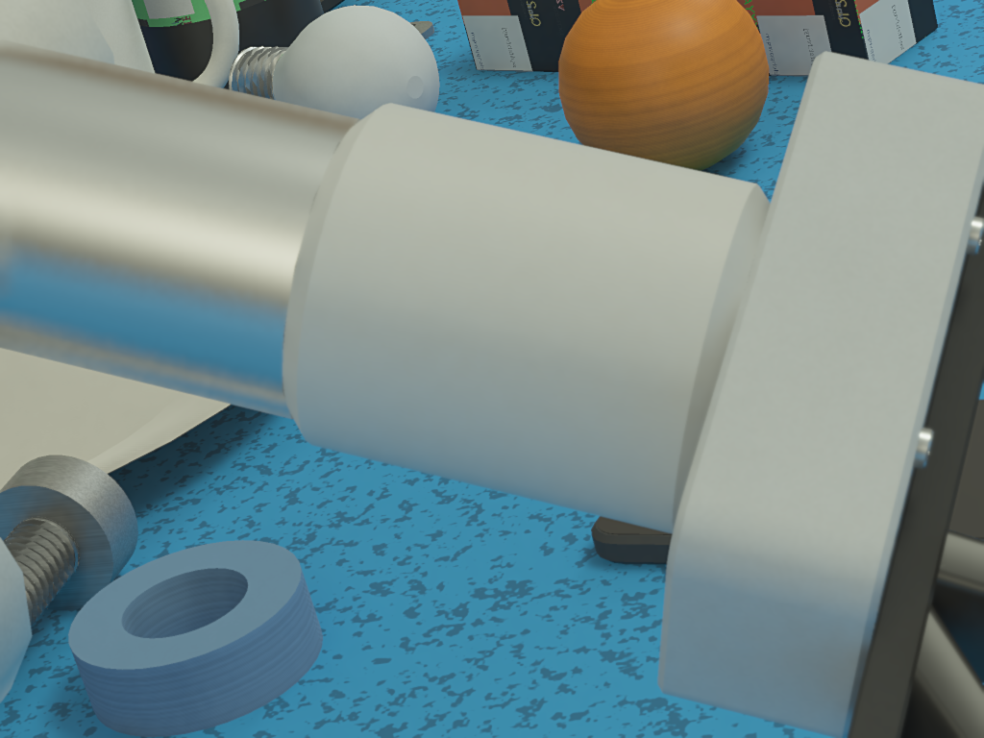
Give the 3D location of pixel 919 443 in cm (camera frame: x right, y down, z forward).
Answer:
(5.2, 0.9, 32.7)

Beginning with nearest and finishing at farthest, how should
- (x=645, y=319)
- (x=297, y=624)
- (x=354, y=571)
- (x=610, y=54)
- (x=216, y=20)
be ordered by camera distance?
(x=645, y=319), (x=297, y=624), (x=354, y=571), (x=610, y=54), (x=216, y=20)

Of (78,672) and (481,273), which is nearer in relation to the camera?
(481,273)

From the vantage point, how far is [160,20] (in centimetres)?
106.8

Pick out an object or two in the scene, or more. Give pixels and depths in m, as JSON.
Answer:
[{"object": "bulb", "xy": [344, 65], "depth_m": 0.940}]

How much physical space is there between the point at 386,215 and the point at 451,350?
0.063ft

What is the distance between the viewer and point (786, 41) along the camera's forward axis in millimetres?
937

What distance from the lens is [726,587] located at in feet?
1.050

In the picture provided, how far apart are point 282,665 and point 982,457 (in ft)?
0.568

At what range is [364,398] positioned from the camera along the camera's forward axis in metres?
0.346

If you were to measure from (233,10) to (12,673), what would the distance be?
1.987 feet

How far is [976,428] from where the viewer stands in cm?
65.0

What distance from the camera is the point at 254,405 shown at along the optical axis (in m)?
0.362

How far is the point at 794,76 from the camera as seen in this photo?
3.093 ft

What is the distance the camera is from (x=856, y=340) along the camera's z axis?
33.2cm

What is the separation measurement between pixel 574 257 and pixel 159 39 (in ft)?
2.489

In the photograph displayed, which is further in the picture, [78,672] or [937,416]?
[78,672]

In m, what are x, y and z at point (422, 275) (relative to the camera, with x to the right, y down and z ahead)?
(-0.009, -0.012, 0.339)
